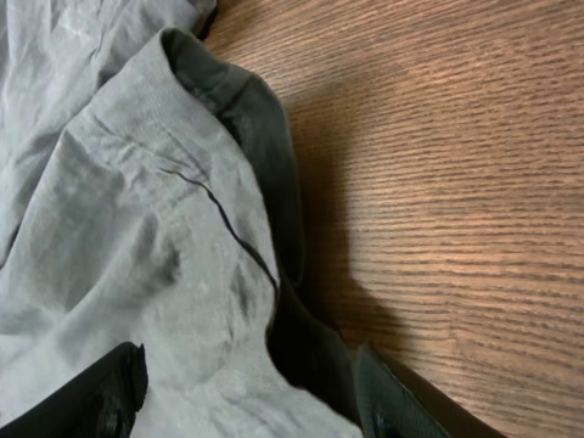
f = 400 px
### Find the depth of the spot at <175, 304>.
16.3 cm

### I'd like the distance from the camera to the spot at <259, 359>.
13.8 cm

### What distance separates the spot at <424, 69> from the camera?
13.4 cm

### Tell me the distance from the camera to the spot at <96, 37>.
23.2 cm

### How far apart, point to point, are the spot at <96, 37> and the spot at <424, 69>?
20.1 cm

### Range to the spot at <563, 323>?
11.4 cm

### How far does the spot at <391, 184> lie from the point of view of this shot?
13.9 cm

